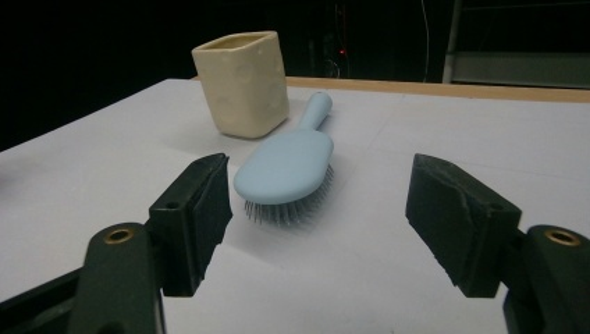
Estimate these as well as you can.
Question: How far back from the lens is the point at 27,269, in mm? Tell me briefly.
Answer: Approximately 240 millimeters.

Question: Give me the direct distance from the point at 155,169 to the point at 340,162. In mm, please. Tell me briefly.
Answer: Roughly 207 millimeters in a straight line.

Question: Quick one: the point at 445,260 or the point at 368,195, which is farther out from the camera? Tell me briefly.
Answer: The point at 368,195.

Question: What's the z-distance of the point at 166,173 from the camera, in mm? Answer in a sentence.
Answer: It's about 330 millimeters away.

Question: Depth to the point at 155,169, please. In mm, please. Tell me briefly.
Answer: About 341 millimeters.

